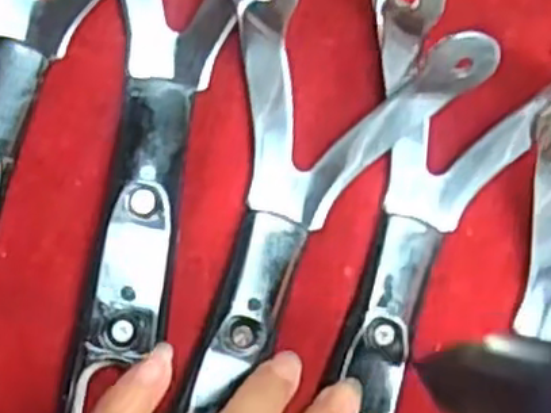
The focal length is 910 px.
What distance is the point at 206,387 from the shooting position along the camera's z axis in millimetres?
289

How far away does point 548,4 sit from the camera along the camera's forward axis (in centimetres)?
33.9

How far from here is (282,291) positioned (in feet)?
1.017

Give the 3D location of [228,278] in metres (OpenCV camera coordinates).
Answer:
(-0.016, 0.024, 0.305)

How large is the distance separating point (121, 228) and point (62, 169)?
0.091 feet

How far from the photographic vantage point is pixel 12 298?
0.935 ft

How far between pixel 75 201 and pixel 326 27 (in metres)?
0.103

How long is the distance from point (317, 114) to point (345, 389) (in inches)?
3.69

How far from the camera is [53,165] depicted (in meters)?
0.292

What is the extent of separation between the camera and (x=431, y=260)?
1.067ft

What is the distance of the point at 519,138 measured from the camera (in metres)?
0.326

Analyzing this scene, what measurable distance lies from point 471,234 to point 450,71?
0.062 m

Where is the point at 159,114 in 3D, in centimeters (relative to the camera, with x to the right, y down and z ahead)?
(-3.8, -3.0, 29.7)

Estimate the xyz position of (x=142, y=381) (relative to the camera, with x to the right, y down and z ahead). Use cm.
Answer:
(-3.6, 4.7, 24.2)

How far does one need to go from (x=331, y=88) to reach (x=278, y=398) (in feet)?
0.356

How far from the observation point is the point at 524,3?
0.336 meters

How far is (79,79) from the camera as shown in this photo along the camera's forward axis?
294 mm
